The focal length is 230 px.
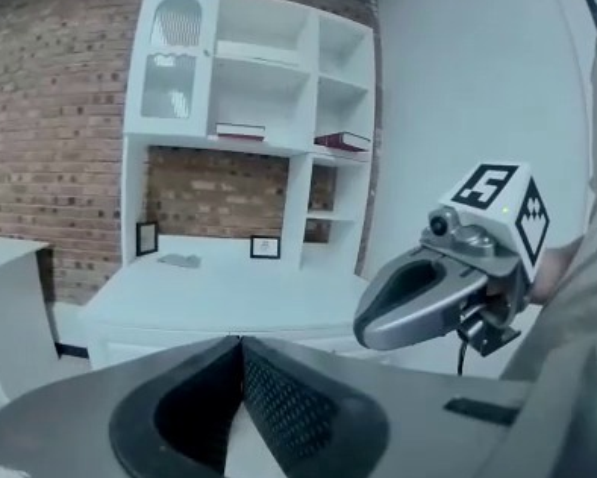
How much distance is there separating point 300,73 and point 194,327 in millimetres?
979

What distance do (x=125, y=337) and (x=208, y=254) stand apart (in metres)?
0.614

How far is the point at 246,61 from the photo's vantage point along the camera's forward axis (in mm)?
709

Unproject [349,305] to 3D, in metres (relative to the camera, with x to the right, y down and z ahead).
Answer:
(0.172, 0.220, 0.774)

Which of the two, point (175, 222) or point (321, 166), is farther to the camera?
point (321, 166)

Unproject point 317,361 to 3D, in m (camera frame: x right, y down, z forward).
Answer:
(0.009, 0.046, 0.084)

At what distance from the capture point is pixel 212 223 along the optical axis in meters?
1.098

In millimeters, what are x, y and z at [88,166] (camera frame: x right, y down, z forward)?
(-1000, -356, 779)

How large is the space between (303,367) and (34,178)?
1.486 meters

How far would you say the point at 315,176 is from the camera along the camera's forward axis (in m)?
1.251

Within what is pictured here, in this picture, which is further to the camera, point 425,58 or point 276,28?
point 425,58

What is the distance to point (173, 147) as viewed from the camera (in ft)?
3.060

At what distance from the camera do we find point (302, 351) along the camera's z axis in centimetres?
9.8

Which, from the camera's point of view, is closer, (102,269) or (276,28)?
(276,28)

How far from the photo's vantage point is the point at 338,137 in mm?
829

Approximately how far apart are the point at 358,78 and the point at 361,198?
580 mm

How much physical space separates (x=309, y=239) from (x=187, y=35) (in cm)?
113.3

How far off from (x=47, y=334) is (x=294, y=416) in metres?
1.554

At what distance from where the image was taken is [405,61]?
1.084 meters

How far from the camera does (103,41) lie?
641 mm

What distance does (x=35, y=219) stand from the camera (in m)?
0.699
